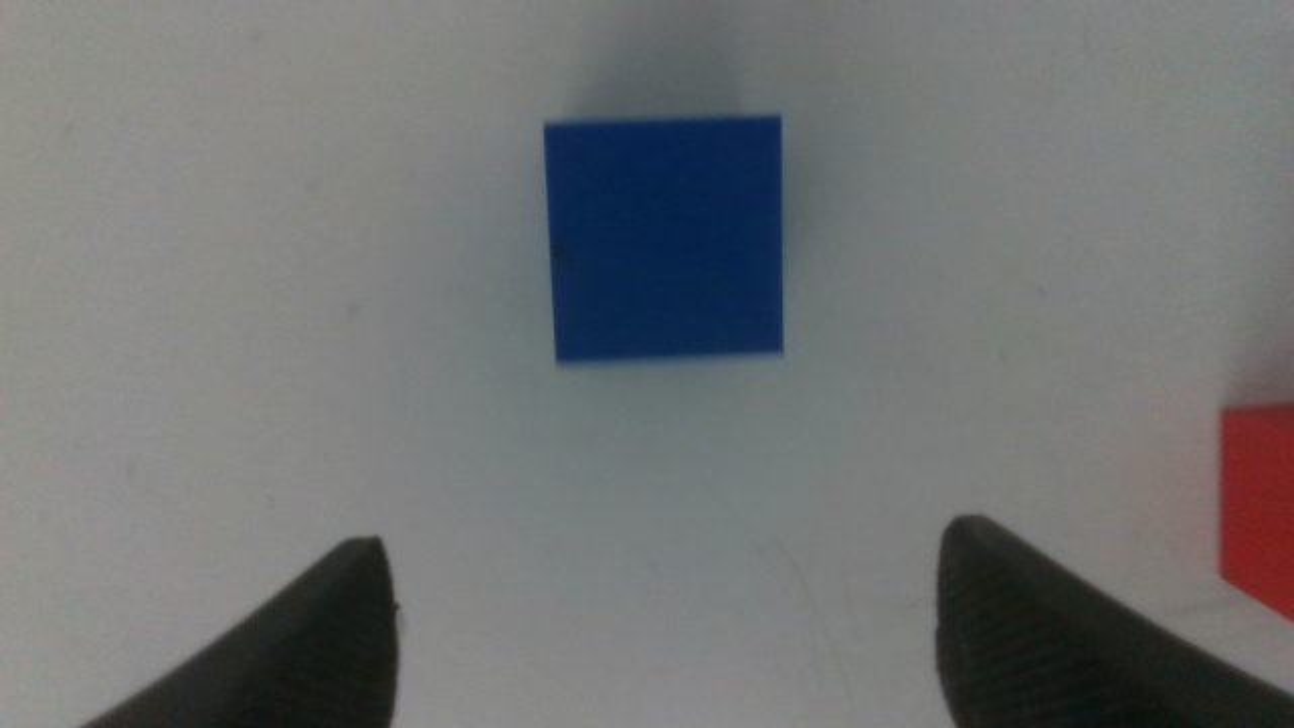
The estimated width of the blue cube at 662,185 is 4.8 centimeters.
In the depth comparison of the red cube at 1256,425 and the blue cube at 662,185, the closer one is the blue cube.
